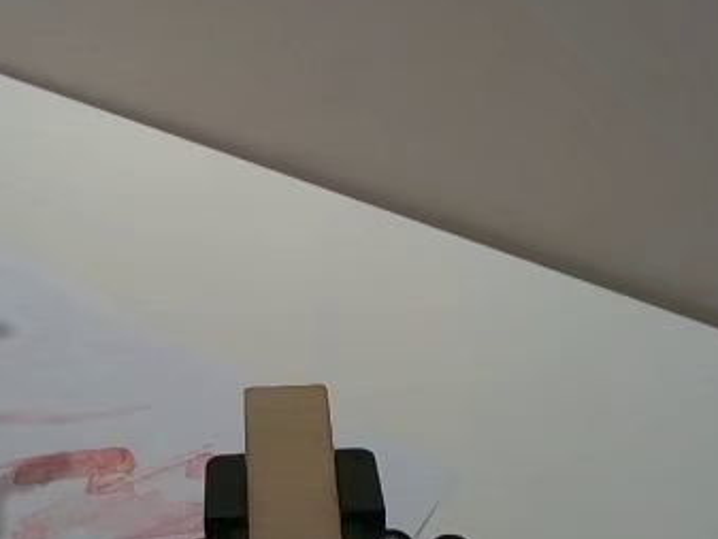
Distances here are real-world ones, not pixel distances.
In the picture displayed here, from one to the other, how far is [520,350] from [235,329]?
0.119m

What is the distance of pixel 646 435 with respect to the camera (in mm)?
323

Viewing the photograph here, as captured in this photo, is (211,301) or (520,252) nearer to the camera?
(211,301)

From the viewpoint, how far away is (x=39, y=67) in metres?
0.528

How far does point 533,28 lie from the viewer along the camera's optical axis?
37.7 cm

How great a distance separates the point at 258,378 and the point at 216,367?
0.018 m

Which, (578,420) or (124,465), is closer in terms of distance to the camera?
(124,465)

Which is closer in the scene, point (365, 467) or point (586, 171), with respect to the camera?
point (365, 467)

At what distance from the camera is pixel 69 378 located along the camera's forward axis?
0.318m

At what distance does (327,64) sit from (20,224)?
6.88 inches

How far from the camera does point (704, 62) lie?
1.161ft

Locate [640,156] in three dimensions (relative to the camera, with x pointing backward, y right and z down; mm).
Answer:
(-381, 123, -50)

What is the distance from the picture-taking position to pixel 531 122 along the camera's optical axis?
0.397 meters

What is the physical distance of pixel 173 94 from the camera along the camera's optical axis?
1.595 ft

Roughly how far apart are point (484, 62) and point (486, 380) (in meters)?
0.150

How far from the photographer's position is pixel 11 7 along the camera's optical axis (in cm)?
51.6

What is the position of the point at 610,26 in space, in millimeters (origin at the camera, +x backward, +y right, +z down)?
(-363, 105, -103)

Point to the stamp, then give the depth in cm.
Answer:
[288,486], 15.3 cm
